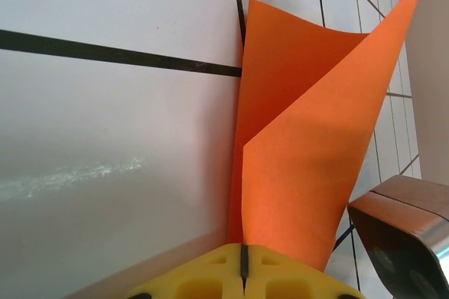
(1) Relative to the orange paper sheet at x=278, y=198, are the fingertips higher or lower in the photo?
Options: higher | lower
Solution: lower
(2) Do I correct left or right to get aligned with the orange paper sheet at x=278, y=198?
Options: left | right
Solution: right
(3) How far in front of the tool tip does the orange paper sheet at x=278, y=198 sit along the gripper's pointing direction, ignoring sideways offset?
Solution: 22 mm
